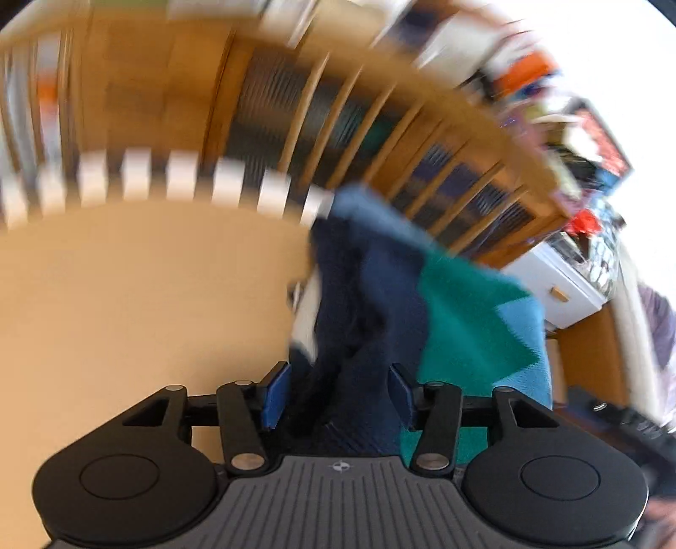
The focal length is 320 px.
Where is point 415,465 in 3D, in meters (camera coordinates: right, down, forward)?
(0.016, 0.037, 0.061)

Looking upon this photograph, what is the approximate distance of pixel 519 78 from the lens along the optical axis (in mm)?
508

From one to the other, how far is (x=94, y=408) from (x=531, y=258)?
0.890 meters

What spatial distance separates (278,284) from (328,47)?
1.167 ft

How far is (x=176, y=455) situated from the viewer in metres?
0.057

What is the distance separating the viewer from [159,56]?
406 millimetres

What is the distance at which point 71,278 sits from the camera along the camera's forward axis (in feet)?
0.540

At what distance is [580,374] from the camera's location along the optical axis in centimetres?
89.9

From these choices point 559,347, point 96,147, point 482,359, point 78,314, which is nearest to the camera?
point 78,314

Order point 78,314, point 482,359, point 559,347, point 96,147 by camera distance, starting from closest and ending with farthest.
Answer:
point 78,314 < point 482,359 < point 96,147 < point 559,347

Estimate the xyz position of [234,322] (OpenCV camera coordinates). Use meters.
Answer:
(-0.076, 0.018, 0.211)

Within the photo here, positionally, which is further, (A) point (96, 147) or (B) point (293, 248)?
(A) point (96, 147)

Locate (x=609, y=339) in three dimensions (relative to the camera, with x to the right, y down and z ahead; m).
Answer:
(0.962, 0.154, 0.832)

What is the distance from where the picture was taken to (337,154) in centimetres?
54.6

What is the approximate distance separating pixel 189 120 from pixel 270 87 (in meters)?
0.191

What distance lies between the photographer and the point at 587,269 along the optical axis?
72.6cm

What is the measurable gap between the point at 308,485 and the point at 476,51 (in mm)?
653

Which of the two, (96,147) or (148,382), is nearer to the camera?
(148,382)

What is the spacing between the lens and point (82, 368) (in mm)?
147

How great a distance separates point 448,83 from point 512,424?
1.585 feet

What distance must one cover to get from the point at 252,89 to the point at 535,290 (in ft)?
2.982

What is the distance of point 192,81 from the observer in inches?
18.30

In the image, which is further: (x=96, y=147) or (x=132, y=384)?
(x=96, y=147)
